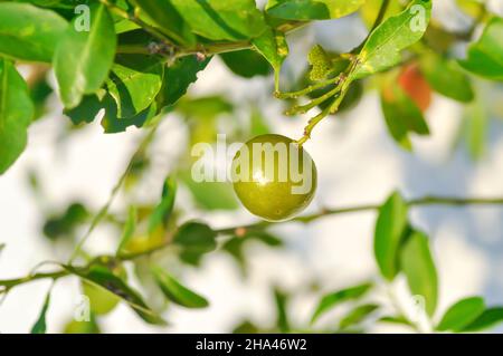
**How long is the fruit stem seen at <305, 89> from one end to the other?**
about 0.023 metres

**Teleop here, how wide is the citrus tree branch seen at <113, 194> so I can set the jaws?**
about 0.002 metres

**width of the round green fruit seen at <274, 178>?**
about 0.031 metres

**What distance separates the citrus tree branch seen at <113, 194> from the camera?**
about 0.521 metres

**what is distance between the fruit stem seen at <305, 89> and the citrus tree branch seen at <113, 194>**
about 0.138 metres

